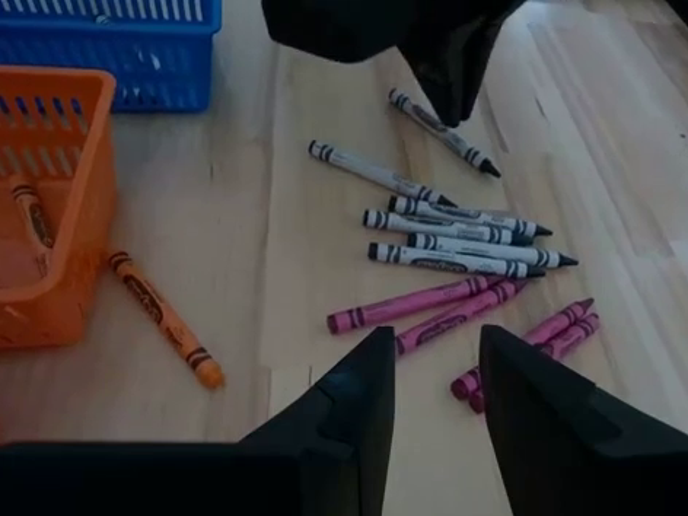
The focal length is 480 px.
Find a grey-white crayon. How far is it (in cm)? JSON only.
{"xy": [379, 175], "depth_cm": 26.7}
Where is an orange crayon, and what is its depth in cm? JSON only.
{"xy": [24, 191], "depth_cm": 21.6}
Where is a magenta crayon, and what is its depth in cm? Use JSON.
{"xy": [496, 296], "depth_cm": 23.1}
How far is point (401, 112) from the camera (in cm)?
31.0
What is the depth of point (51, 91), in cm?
19.9
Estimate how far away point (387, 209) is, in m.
0.259
